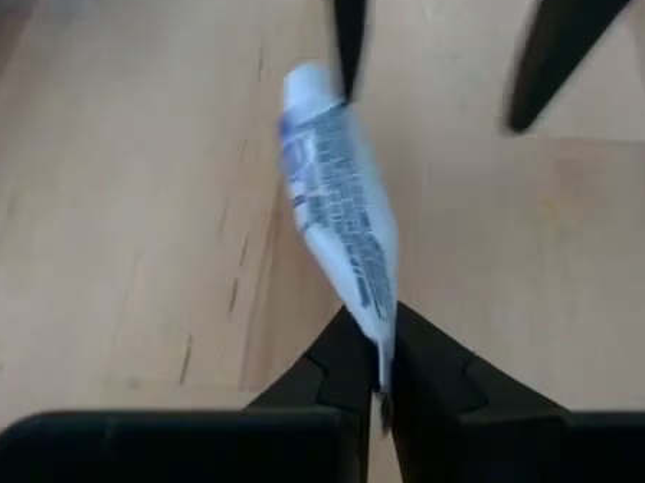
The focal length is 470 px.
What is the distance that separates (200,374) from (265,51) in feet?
0.41

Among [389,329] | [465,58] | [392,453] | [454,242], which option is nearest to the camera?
[389,329]

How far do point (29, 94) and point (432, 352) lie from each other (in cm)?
17.8

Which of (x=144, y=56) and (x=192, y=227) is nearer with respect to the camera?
(x=192, y=227)

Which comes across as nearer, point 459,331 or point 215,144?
point 459,331

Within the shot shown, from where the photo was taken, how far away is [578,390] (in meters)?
0.13

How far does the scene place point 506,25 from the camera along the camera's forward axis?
188mm

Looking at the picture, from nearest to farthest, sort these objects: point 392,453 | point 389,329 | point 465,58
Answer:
point 389,329
point 392,453
point 465,58

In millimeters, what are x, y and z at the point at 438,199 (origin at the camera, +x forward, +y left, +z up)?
(154, -38, 14)

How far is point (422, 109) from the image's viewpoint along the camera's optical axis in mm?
170

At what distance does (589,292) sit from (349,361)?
0.332 ft

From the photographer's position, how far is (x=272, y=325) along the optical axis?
5.36 inches

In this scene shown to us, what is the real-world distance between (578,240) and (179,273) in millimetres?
126

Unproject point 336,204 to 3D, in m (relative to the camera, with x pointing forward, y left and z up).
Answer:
(0.097, -0.003, 0.008)

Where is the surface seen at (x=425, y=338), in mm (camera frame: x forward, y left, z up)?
(82, -18, -17)

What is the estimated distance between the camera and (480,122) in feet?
0.55

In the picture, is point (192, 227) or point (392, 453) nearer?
point (392, 453)

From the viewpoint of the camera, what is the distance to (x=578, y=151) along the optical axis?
0.16 m

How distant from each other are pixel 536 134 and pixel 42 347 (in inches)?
6.85

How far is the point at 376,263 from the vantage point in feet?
0.29

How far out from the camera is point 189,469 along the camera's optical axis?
1.41 inches

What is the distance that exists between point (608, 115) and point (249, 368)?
0.15 meters

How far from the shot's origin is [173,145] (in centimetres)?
16.4
